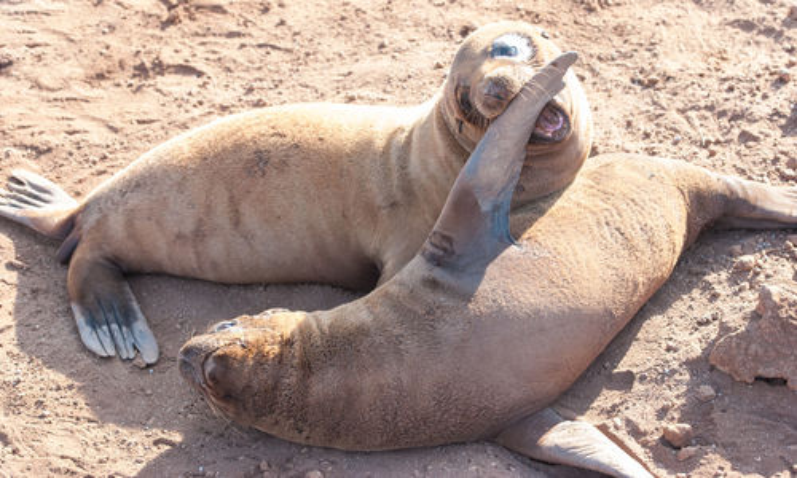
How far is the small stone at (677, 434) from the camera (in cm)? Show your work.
Edges: (661, 435), (693, 435)
True size ≈ 13.2 cm
Size in the image = 693 - 661 = 32 px
Focal length ≈ 980 px
Distance = focal length * true size / size in the image = 980 * 13.2 / 32 = 404.2 cm
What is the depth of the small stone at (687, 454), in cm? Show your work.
Edges: (676, 457), (699, 447)
True size ≈ 10.3 cm
Size in the image = sqrt((699 - 676)^2 + (457 - 447)^2) = 25 px
Distance = focal length * true size / size in the image = 980 * 10.3 / 25 = 403.8 cm
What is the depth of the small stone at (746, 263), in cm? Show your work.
Edges: (733, 264), (756, 264)
True size ≈ 10.9 cm
Size in the image = 756 - 733 = 23 px
Distance = focal length * true size / size in the image = 980 * 10.9 / 23 = 464.4 cm
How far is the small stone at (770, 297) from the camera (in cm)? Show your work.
Edges: (768, 284), (768, 314)
True size ≈ 13.0 cm
Size in the image = 314 - 284 = 30 px
Distance = focal length * true size / size in the image = 980 * 13.0 / 30 = 424.7 cm
